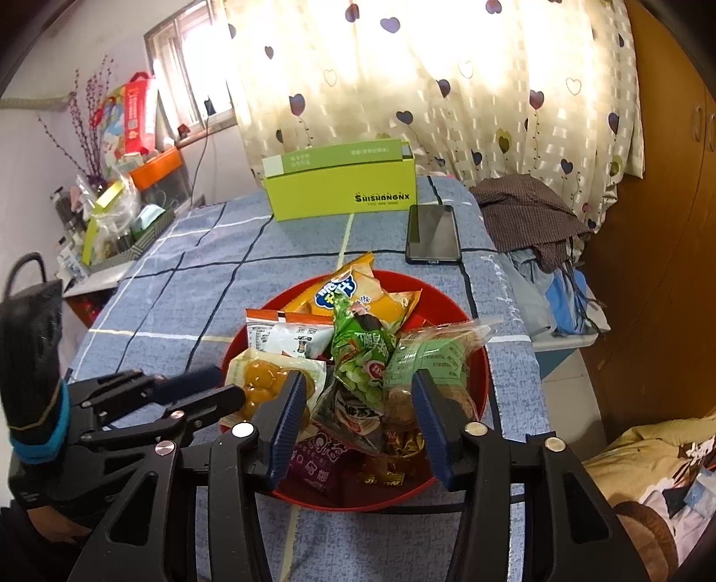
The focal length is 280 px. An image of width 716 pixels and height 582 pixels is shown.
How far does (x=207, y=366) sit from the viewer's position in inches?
7.18

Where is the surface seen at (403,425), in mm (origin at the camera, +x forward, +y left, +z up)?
(162, -29, -77)

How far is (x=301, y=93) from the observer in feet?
1.779

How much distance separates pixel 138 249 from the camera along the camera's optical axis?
572mm

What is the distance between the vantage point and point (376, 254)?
37.7 cm

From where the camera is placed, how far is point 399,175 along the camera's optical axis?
418mm

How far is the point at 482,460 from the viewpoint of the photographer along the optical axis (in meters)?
0.060

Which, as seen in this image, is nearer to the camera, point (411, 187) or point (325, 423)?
point (325, 423)

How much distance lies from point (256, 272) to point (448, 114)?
0.652 m

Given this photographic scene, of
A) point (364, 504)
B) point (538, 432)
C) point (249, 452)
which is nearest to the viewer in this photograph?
point (249, 452)

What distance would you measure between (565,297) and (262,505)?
0.688m

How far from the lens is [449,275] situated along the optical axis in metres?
0.327

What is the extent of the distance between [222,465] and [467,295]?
29.3cm

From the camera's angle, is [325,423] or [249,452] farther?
[325,423]

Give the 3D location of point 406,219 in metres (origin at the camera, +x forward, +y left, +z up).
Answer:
(0.438, -0.081, 0.142)

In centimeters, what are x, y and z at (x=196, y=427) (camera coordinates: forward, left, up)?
(11.8, 8.6, -6.6)

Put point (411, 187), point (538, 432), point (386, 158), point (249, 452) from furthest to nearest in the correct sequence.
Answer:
point (411, 187), point (386, 158), point (538, 432), point (249, 452)

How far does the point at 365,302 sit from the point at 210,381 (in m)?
0.136

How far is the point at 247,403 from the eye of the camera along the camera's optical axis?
17.1cm

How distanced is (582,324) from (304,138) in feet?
2.839

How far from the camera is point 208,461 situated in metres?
0.064

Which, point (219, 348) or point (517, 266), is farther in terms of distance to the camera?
point (517, 266)

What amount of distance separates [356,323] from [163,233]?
699mm
